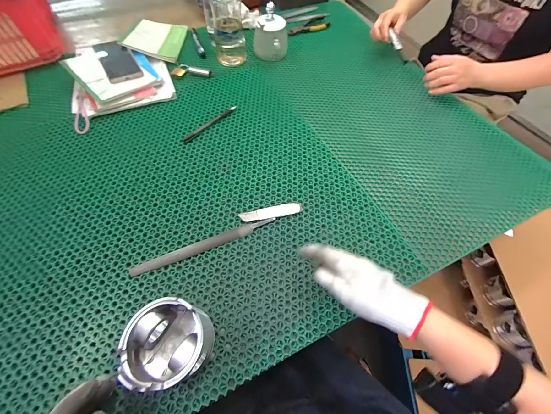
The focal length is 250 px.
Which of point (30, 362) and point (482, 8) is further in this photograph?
point (482, 8)

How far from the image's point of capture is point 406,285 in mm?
395

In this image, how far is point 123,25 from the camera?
2.798 ft

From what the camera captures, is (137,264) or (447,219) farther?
(447,219)

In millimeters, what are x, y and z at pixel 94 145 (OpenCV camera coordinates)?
(-384, -130, 527)

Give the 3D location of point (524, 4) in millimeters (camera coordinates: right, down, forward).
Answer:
(570, -462, 569)

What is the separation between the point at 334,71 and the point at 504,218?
1.709 ft

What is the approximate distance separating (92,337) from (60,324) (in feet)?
0.167

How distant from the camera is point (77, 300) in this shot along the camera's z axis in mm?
359

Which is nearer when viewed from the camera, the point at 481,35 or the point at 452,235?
the point at 452,235

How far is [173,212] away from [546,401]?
1.718 ft

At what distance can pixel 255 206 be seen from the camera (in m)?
0.457

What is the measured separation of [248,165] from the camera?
0.507 metres

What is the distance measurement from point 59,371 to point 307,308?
0.333 m

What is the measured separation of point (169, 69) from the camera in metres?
0.653

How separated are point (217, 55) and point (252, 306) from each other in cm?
65.2

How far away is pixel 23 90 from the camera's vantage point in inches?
24.54

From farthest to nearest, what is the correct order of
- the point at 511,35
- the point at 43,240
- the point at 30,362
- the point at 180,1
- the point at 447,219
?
the point at 180,1 > the point at 511,35 > the point at 447,219 > the point at 43,240 > the point at 30,362

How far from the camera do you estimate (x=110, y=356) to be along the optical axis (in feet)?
1.085

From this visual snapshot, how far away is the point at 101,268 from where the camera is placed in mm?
386

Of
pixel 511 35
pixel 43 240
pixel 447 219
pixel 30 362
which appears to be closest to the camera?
pixel 30 362

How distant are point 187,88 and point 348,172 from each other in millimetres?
444

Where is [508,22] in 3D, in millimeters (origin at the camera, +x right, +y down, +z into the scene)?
(560, -443, 597)
